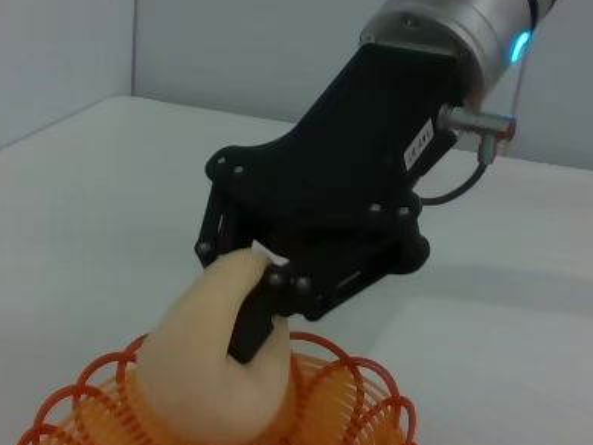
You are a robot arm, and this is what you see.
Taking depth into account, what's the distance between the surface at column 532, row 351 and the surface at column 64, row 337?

27.6 centimetres

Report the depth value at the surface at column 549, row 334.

59.1 centimetres

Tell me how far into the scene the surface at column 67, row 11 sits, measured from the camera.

83.4 centimetres

